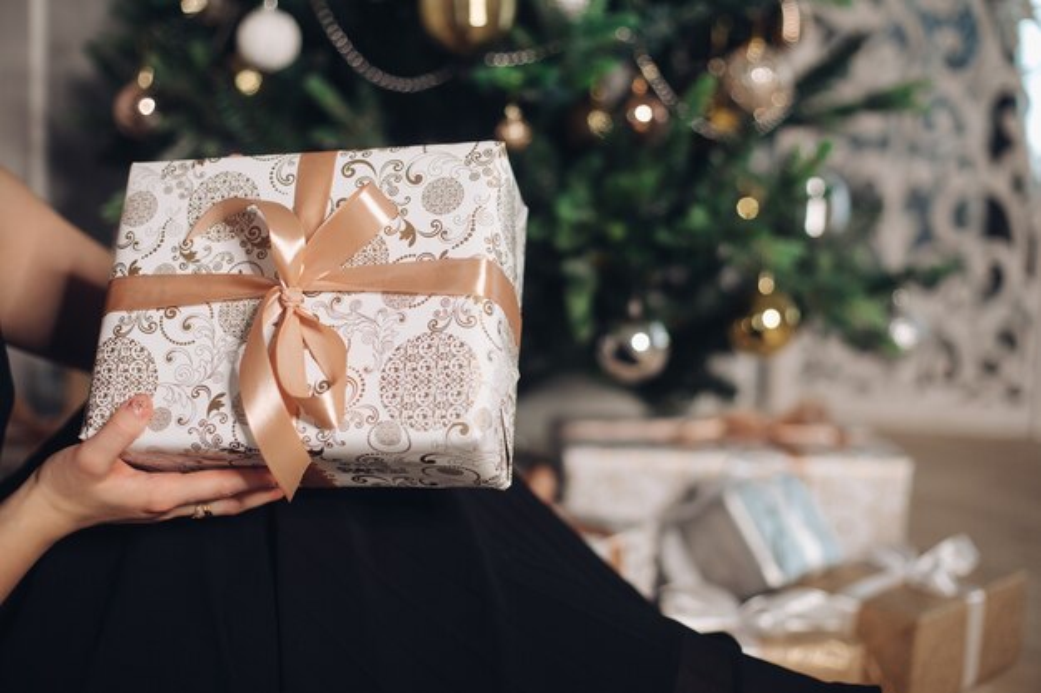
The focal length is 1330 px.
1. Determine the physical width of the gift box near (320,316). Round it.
25 cm
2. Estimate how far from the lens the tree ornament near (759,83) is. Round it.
137 cm
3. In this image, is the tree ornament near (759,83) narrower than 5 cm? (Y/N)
N
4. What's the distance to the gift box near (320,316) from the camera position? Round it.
79 cm
